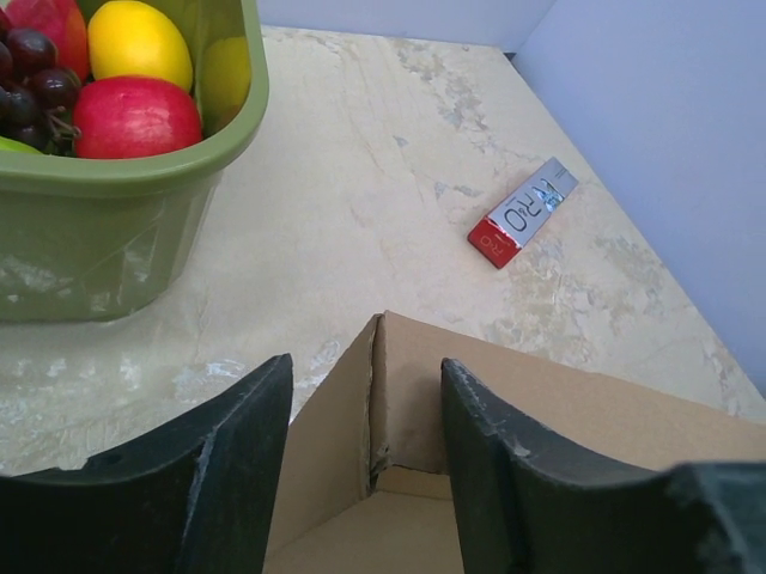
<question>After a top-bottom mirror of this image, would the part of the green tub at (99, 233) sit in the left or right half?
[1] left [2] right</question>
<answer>1</answer>
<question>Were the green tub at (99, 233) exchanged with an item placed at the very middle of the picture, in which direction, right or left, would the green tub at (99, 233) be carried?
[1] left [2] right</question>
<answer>2</answer>
